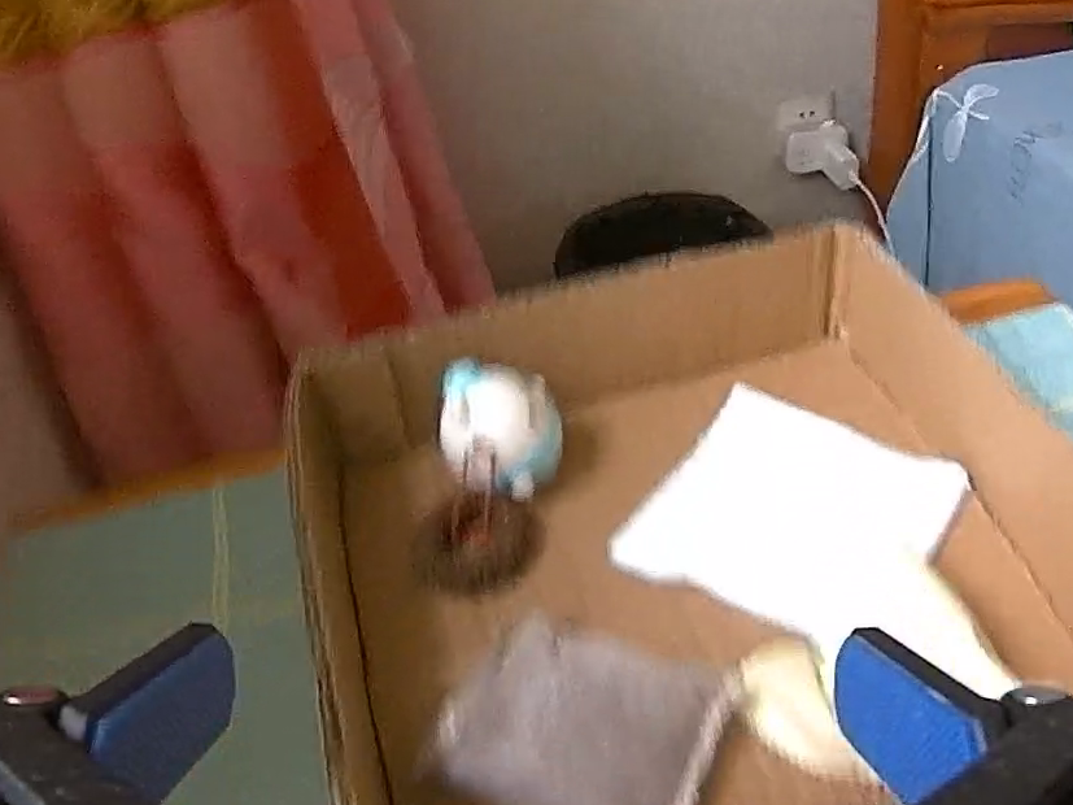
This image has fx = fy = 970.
**Question:** Is the small blue-and-white plush toy's width under 2 cm? Return JSON.
**Answer:** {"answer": false}

**Question:** Measure how far the grey cloth @ x=598, y=734 and the white cloth @ x=793, y=517 are from each other. [cm] Return JSON.
**Answer:** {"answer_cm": 12.1}

